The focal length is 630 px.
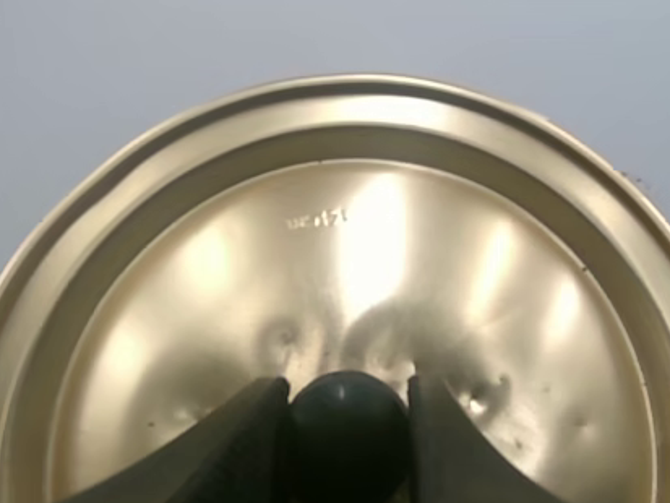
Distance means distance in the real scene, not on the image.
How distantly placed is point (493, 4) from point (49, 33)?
0.25 m

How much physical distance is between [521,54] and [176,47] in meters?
0.20

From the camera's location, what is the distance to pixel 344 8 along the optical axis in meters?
0.36

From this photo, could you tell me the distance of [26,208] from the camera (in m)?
0.39

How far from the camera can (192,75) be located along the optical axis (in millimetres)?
371

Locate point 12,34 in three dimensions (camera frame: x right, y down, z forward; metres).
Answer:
(-0.182, -0.123, 0.381)

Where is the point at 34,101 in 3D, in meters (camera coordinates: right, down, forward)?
(-0.170, -0.086, 0.383)

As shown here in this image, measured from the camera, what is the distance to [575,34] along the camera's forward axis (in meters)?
0.34

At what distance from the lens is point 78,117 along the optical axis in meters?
0.38

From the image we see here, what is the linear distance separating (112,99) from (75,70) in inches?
1.05

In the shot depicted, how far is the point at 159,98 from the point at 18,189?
0.10 metres

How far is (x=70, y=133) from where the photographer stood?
0.38 m

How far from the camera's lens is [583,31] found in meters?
0.34

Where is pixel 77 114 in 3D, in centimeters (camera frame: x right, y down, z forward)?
(-14.7, -7.9, 38.1)

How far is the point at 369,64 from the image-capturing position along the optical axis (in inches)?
14.10

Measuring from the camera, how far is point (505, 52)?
34.9 cm
